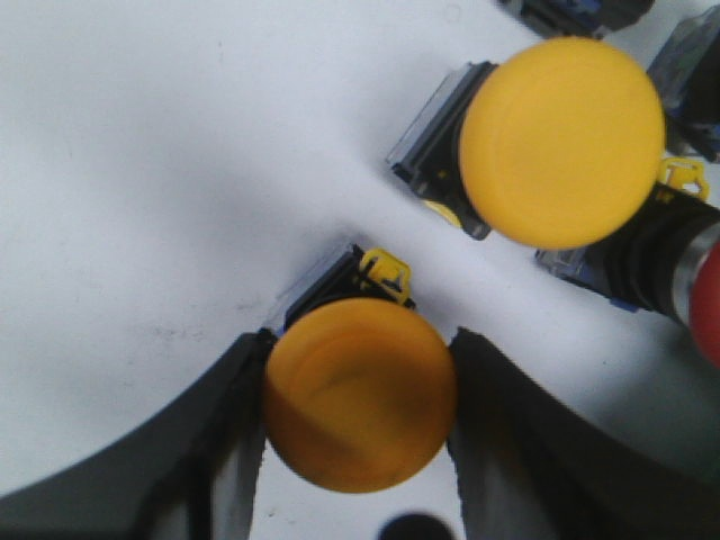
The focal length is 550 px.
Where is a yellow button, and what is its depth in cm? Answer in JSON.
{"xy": [564, 132], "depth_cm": 10.0}
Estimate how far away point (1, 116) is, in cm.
15.6
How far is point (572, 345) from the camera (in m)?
0.193
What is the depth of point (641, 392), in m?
0.199
